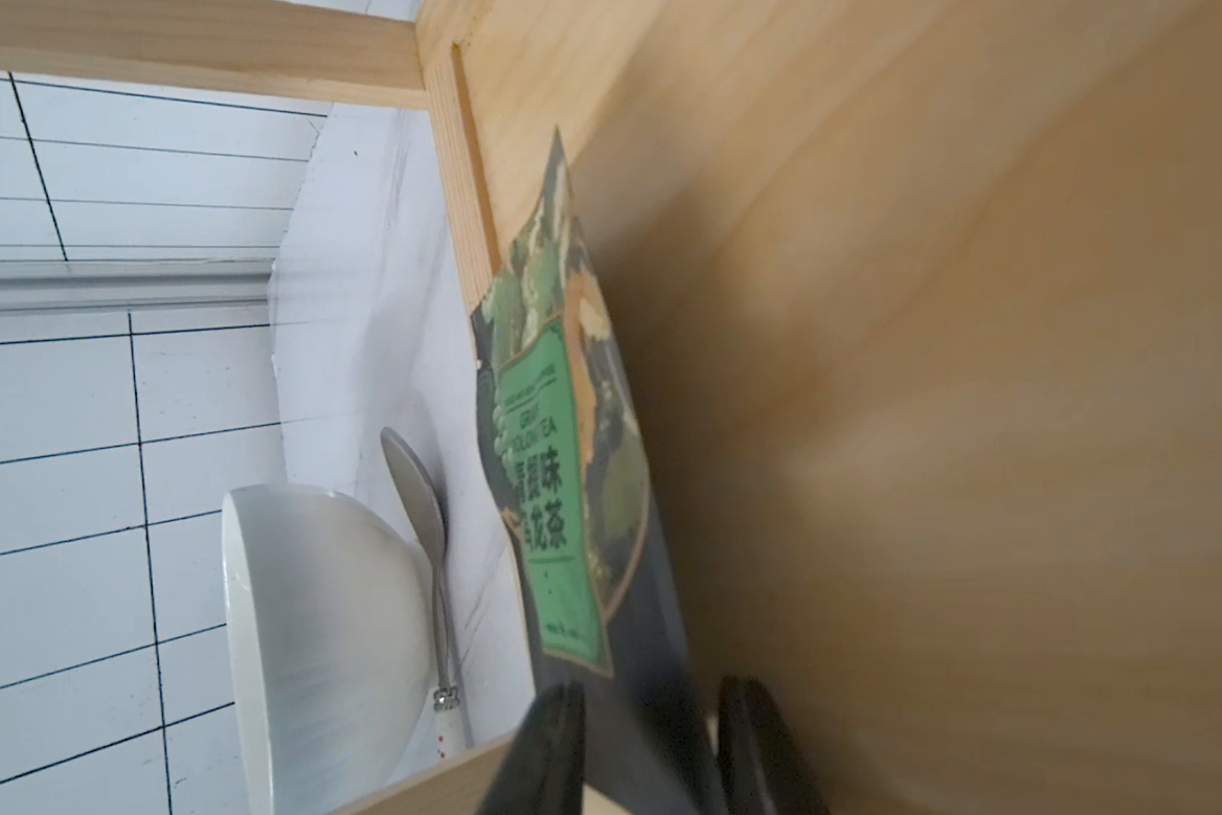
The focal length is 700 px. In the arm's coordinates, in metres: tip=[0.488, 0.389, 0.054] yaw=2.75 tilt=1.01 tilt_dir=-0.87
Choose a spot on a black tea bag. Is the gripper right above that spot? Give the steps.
Black tea bag: pixel (559, 479)
Going straight down, the gripper lands at: (654, 723)
Error right in the picture ≈ -0.022 m
Error up in the picture ≈ 0.028 m
Picture right, in the arm's axes = (cos(yaw), sin(yaw)) = (cos(2.75), sin(2.75)) = (-0.924, 0.382)
Picture up, in the arm's axes = (-sin(yaw), cos(yaw)) = (-0.382, -0.924)
Move = error right × picture right + error up × picture up = -0.022 × (-0.924, 0.382) + 0.028 × (-0.382, -0.924) = (0.010, -0.034) m
Target = tip + move = (0.488, 0.389) + (0.010, -0.034) = (0.498, 0.355) m
Length of the move = √(0.010² + (-0.034)²) = 0.035 m
Lined up (within 0.02 m)? 0.035 ≥ 0.02, so no
